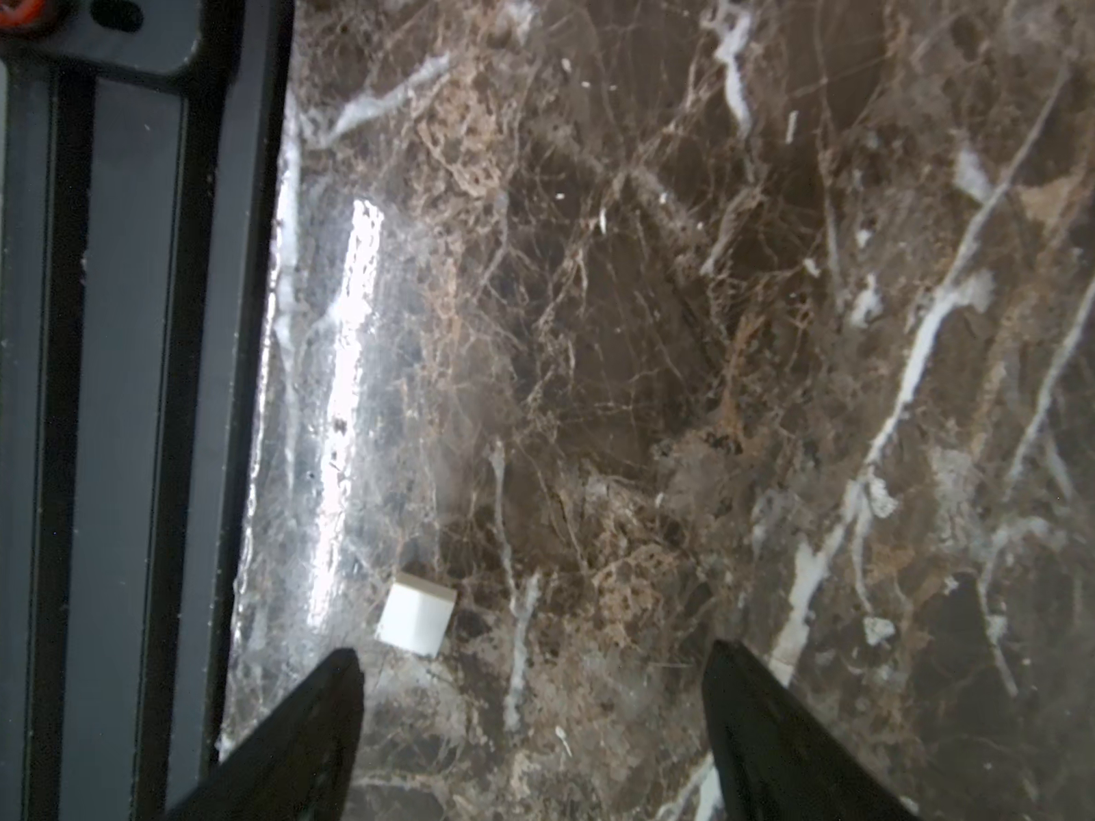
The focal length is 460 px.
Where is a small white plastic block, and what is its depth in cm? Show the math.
Position in the image: (417, 611)
Edges: (386, 604), (446, 626)
Size in pixels = √((446 - 386)² + (626 - 604)²) = 64 px
Actual size ≈ 1.7 cm
Distance = focal length · actual size / size in pixels = 460 · 1.7 / 64 = 12.2 cm
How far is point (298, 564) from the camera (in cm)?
13.0
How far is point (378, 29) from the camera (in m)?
0.113
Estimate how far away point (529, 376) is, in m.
0.126
